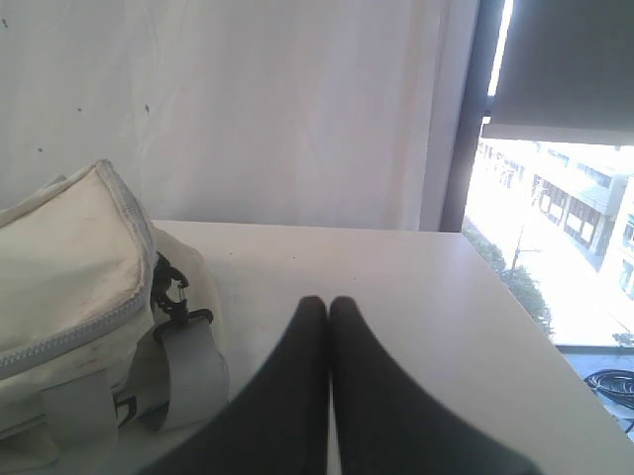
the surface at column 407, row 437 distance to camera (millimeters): 63
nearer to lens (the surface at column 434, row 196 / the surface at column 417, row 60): surface at column 417, row 60
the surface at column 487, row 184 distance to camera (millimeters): 1372
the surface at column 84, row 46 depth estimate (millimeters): 694
